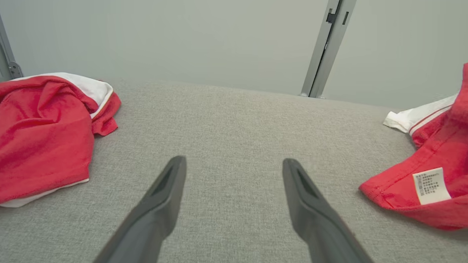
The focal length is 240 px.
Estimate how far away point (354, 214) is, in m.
0.23
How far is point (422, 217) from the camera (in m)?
0.22
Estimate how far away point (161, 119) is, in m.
0.33
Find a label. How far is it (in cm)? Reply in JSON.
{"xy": [432, 192], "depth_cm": 21.7}
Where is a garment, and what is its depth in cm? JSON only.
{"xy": [17, 126], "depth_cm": 21.6}
